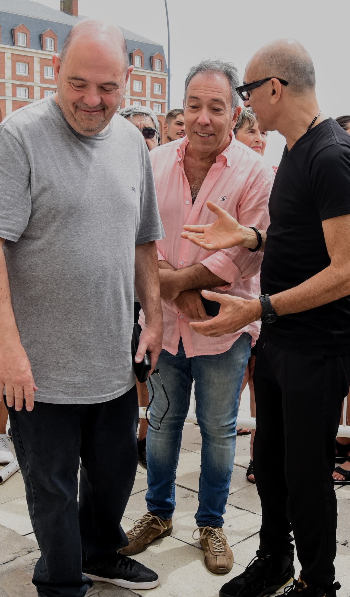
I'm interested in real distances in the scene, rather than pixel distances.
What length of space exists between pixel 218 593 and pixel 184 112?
2085 mm

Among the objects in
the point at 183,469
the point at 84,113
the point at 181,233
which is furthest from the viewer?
the point at 183,469

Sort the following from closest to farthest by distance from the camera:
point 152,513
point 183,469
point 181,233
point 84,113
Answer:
point 84,113 → point 181,233 → point 152,513 → point 183,469

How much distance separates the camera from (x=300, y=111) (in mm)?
2400

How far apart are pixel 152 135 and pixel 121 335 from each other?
7.88 feet

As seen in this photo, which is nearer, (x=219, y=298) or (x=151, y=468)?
(x=219, y=298)

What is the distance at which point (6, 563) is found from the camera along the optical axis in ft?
9.67

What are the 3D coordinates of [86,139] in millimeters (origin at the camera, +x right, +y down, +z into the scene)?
(-318, -572, 2420)

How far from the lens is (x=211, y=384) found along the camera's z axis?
10.1ft

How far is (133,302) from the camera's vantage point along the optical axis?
103 inches

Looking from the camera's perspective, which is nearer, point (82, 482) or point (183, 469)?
point (82, 482)

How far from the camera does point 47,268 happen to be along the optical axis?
7.60 ft

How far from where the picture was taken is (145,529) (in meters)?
3.21

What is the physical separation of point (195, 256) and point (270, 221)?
47cm

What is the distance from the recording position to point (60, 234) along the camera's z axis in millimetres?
2309

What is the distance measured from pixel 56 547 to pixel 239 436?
8.21 ft

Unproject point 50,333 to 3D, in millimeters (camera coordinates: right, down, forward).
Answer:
(-443, 126, 2370)

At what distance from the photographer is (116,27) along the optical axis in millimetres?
2365

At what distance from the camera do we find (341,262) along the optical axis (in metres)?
2.27

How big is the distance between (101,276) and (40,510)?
899 mm

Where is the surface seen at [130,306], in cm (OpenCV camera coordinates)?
(-17, 3, 262)

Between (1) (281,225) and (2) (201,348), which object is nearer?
(1) (281,225)

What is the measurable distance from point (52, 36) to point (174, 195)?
2705 inches
